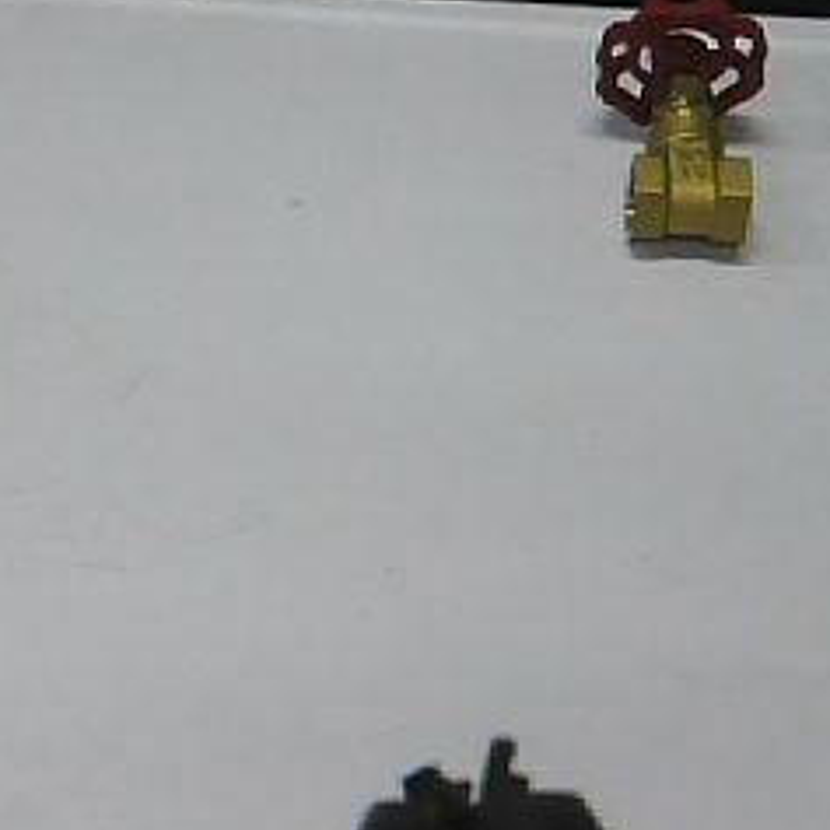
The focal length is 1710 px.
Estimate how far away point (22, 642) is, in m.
0.39
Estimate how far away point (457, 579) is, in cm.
41.1
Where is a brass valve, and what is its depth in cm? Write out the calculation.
Position in the image: (684, 61)
Edges: (667, 235), (686, 1)
Apparent span = sqrt((686 - 667)^2 + (235 - 1)^2) = 235 px
True span: about 7.2 cm
Depth = focal length * true span / apparent span = 1710 * 7.2 / 235 = 52.4 cm
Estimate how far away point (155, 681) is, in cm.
38.5
